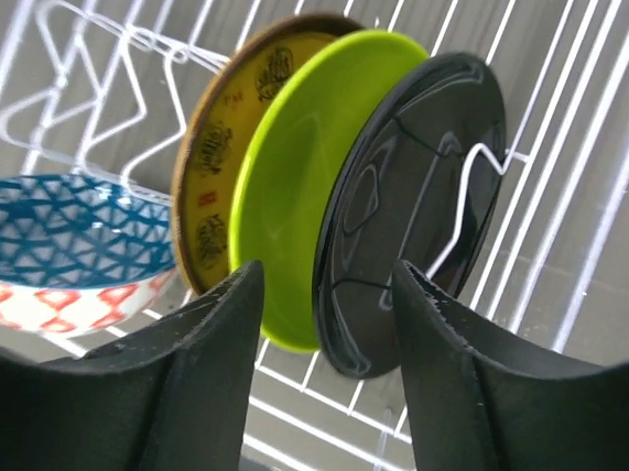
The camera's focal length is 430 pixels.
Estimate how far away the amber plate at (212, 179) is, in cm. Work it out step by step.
Actual span ≈ 10.4 cm
Opposite edges: (176, 256), (307, 15)
Apparent span = sqrt((307 - 176)^2 + (256 - 15)^2) = 274 px
Distance = focal length * actual span / apparent span = 430 * 10.4 / 274 = 16.3 cm
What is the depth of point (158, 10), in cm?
30.7
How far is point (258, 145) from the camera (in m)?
0.146
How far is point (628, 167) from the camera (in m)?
0.249
